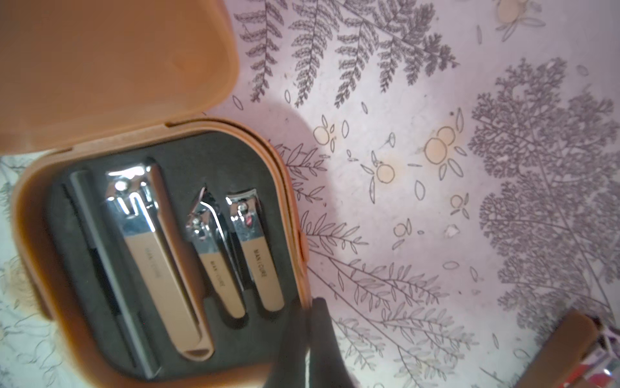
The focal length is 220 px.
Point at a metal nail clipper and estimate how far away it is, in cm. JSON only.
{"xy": [132, 194], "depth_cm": 8.5}
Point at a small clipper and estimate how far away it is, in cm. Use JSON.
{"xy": [244, 204], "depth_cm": 9.0}
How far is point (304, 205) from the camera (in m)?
0.105
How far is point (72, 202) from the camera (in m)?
0.090
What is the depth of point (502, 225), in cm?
10.4
